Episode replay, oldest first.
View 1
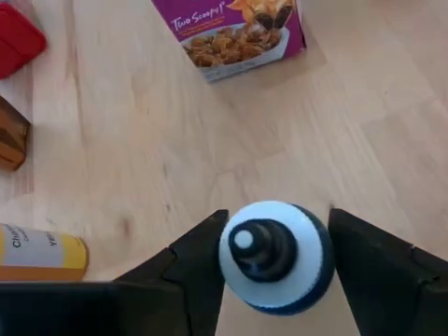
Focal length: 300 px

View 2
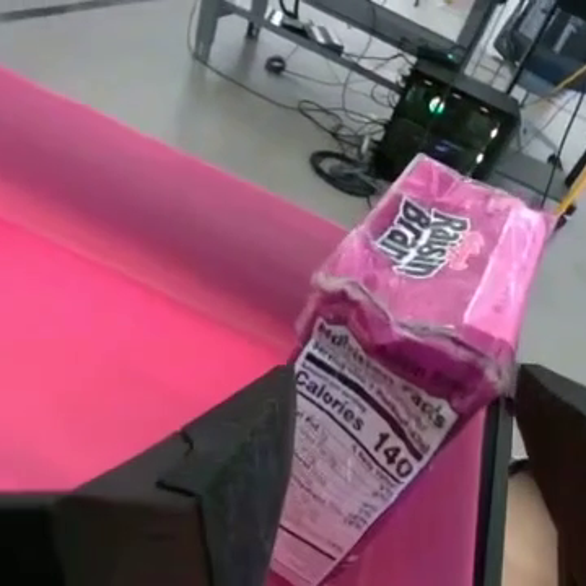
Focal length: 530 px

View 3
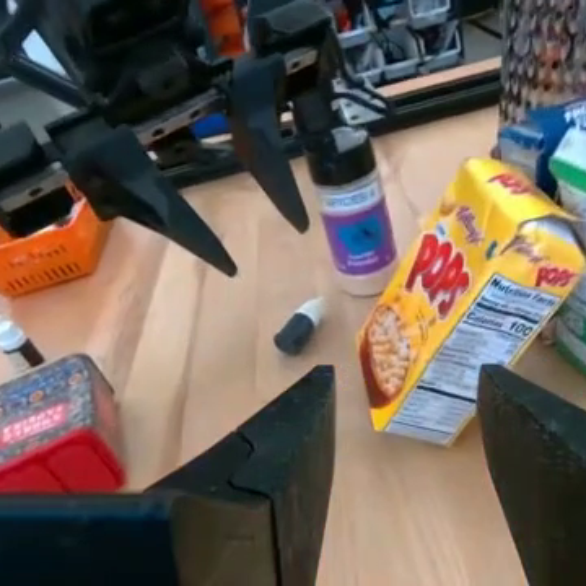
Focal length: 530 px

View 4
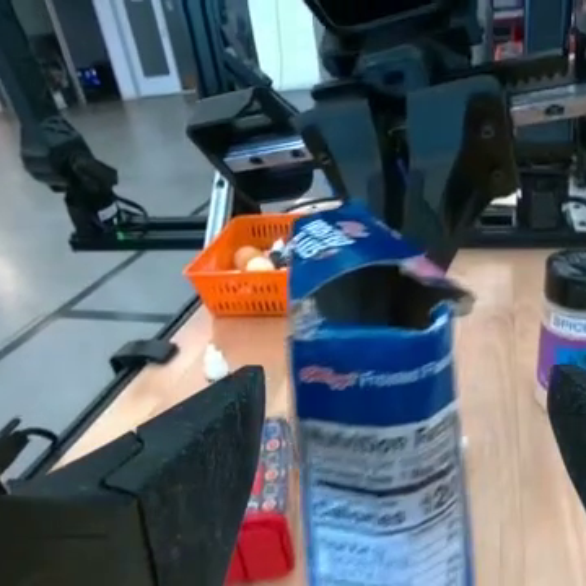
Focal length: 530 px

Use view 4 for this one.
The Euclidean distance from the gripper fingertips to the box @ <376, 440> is 0.6 inches.
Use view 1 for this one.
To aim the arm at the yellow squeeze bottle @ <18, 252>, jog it 4.9 inches to the left and 1.3 inches down.
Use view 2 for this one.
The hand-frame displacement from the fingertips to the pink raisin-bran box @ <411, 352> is 0.0 inches to the right, 0.4 inches up and 0.1 inches back.
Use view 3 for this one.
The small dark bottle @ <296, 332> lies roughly 9.6 inches from the fingertips.
